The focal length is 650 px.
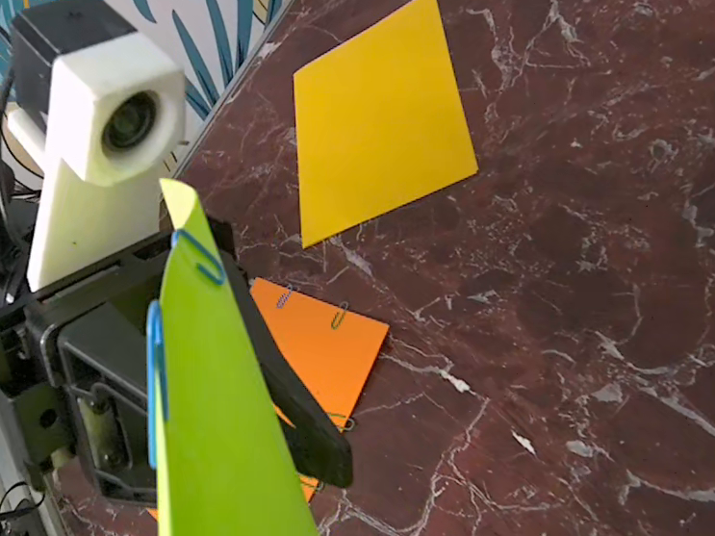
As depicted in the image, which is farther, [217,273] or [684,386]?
[684,386]

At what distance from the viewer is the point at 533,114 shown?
515 mm

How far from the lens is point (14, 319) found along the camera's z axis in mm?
193

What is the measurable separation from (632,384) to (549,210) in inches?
4.69

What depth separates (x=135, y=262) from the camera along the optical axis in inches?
8.34

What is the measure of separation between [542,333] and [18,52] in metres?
0.35

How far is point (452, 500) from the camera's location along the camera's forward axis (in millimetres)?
418

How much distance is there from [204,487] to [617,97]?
1.473ft

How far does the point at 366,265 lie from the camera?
0.53 m

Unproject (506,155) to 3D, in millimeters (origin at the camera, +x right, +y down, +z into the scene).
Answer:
(96, -75, 511)

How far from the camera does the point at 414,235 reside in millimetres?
520

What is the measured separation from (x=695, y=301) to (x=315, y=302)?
0.24 meters

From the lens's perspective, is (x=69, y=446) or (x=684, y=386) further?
(x=684, y=386)

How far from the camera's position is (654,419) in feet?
1.28

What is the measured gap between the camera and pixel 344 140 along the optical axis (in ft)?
1.99

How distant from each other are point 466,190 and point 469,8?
0.17 meters

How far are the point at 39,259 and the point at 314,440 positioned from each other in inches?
4.02

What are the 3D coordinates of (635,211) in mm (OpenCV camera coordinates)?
(152, -31, 448)

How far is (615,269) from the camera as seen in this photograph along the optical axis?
0.44m

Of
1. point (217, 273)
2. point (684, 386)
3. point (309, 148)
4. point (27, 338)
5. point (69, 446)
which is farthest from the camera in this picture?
point (309, 148)

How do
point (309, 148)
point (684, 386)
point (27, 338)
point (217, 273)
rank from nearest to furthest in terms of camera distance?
point (217, 273)
point (27, 338)
point (684, 386)
point (309, 148)

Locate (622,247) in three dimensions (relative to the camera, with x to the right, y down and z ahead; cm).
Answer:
(14.3, -1.1, 44.1)

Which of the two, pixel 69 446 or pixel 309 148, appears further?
pixel 309 148
